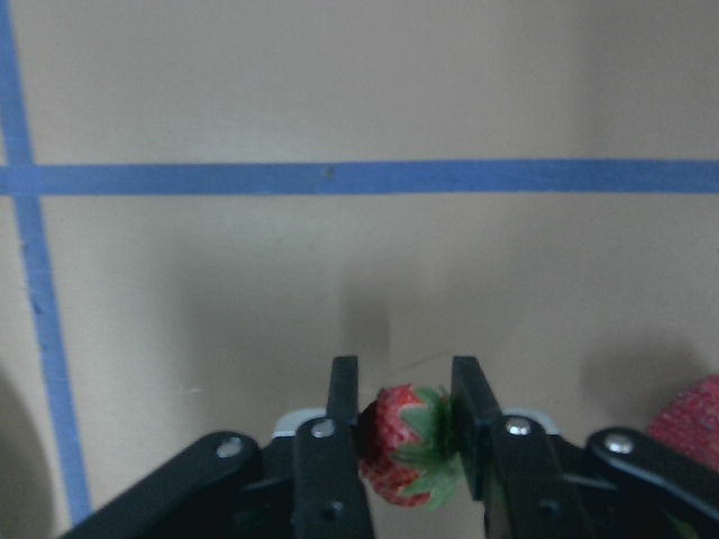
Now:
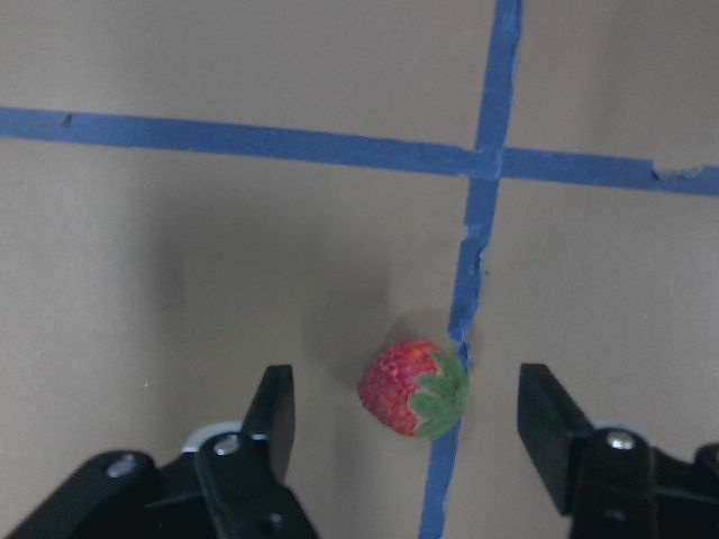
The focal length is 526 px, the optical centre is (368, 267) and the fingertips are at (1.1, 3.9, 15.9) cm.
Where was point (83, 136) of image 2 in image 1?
[346, 186]
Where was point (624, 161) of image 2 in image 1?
out of view
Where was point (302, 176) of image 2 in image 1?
[582, 208]
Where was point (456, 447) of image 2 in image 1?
out of view
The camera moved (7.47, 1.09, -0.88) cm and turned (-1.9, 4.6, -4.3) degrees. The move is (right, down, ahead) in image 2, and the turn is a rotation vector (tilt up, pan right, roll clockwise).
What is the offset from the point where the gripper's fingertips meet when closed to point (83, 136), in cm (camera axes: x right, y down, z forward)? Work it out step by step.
In image 1: (346, 186)
Lens distortion: small
Corrected for the turn = (346, 186) rotated by (1.9, -4.6, 4.3) degrees = (310, 164)
Disparity in x = 310 − 83 = 227 px
Pixels from centre = 310 − 368 = -58 px
Depth = (focal length × move right − pixels from centre × move ahead) ÷ disparity = (526 × 7.47 − (-58) × (-0.88)) ÷ 227 = (3929.22 − 51.04) ÷ 227 = 3878.18 ÷ 227 = 17.1 cm
Right of the camera = (x − centre x) × depth ÷ focal length = (83 − 368) × 17.1 ÷ 526 = -9.3 cm
Down from the camera = (y − centre y) × depth ÷ focal length = (136 − 267) × 17.1 ÷ 526 = -4.3 cm
Offset = (right, down, depth) − fingertips = (-9.3, -4.3, 17.1) − (1.1, 3.9, 15.9) = (-10.4, -8.2, 1.2) cm
If I closed now, would that point be between the fingertips? no
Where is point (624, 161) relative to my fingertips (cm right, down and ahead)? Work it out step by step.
In image 1: out of view, so can't triangulate
Depth ≈ 16.9 cm
Right of the camera = (x − centre x) × depth ÷ focal length = (624 − 368) × 16.9 ÷ 526 = 8.2 cm
Down from the camera = (y − centre y) × depth ÷ focal length = (161 − 267) × 16.9 ÷ 526 = -3.4 cm
Offset = (right, down, depth) − fingertips = (8.2, -3.4, 16.9) − (1.1, 3.9, 15.9) = (7.1, -7.3, 1.0) cm
If I closed now, would that point be between the fingertips? no
